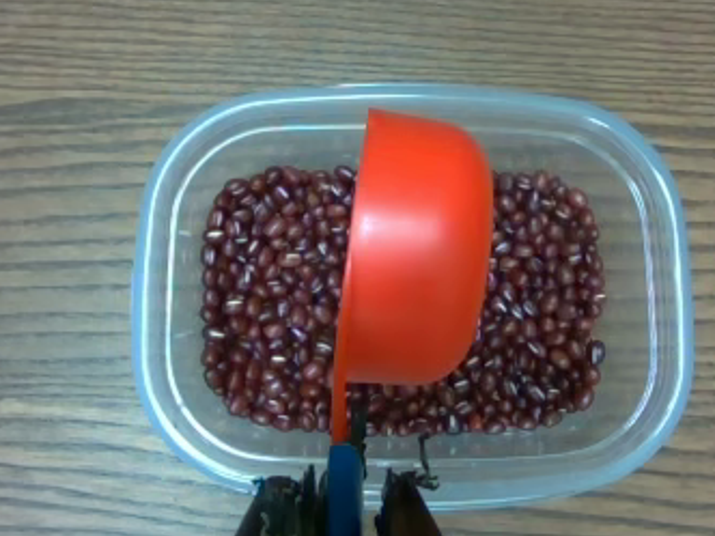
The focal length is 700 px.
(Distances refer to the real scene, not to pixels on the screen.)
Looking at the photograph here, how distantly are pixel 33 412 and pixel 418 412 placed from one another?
143 mm

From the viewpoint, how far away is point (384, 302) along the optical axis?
130 millimetres

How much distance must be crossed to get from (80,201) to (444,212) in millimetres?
188

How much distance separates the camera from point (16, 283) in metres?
0.27

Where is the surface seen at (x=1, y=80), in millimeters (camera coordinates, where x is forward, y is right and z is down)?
(278, -142, -75)

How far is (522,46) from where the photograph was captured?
0.947ft

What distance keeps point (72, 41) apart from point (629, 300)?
23.4 cm

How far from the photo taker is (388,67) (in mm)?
285

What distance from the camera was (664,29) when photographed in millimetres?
292

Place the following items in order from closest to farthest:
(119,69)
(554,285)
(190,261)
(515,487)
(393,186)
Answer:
(393,186) → (515,487) → (190,261) → (554,285) → (119,69)

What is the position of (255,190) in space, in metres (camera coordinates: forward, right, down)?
(0.233, -0.034, -0.026)

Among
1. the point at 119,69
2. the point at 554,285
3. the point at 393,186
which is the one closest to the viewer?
the point at 393,186

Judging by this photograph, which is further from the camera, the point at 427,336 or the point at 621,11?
the point at 621,11

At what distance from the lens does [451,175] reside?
0.13 metres

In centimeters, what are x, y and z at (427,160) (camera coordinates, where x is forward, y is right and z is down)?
(13.5, 1.4, -2.1)

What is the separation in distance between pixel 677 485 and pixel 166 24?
27.1cm

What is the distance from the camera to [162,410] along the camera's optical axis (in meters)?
0.19

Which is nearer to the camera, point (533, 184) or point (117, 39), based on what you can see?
point (533, 184)

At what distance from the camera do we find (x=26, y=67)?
28.0 cm

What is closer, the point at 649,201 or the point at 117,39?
the point at 649,201

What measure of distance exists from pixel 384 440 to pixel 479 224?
12.2 cm

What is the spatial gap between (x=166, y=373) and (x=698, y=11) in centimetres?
26.1

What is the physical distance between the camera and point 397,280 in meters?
0.13
